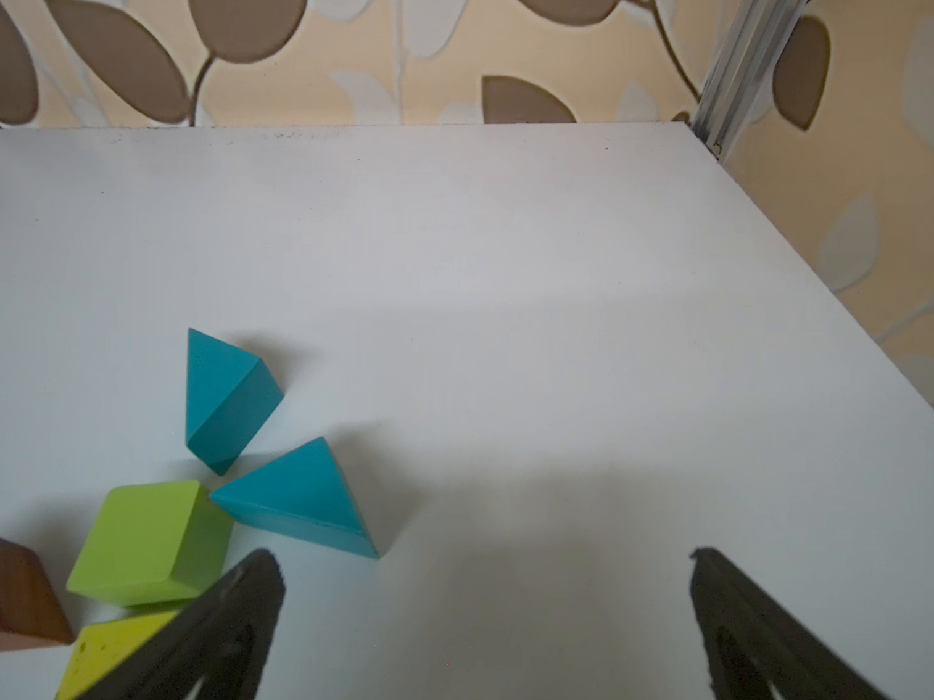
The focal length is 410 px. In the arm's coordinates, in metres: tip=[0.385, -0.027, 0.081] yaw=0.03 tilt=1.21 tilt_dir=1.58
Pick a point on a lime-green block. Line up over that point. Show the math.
Lime-green block: pixel (155, 549)
Spot straight below the gripper: (473, 638)
Gap right in the image ≈ -0.106 m
Gap up in the image ≈ 0.017 m
Image right, in the arm's axes = (cos(yaw), sin(yaw)) = (cos(0.03), sin(0.03)) = (1.000, 0.030)
Image up, in the arm's axes = (-sin(yaw), cos(yaw)) = (-0.030, 1.000)
Move = gap right · image right + gap up · image up = -0.106 · (1.000, 0.030) + 0.017 · (-0.030, 1.000) = (-0.107, 0.014) m
Target = tip + move = (0.385, -0.027) + (-0.107, 0.014) = (0.278, -0.013) m
Distance to move = √((-0.107)² + 0.014²) = 0.108 m
Already lined up (within 0.02 m)? 0.108 ≥ 0.02, so no
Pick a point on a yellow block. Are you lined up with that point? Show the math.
Yellow block: pixel (106, 644)
Spot straight below the gripper: (473, 638)
Gap right in the image ≈ -0.118 m
Gap up in the image ≈ -0.004 m
Image right, in the arm's axes = (cos(yaw), sin(yaw)) = (cos(0.03), sin(0.03)) = (1.000, 0.030)
Image up, in the arm's axes = (-sin(yaw), cos(yaw)) = (-0.030, 1.000)
Move = gap right · image right + gap up · image up = -0.118 · (1.000, 0.030) + (-0.004) · (-0.030, 1.000) = (-0.118, -0.008) m
Target = tip + move = (0.385, -0.027) + (-0.118, -0.008) = (0.267, -0.035) m
Distance to move = √((-0.118)² + (-0.008)²) = 0.118 m
Lined up (within 0.02 m)? 0.118 ≥ 0.02, so no
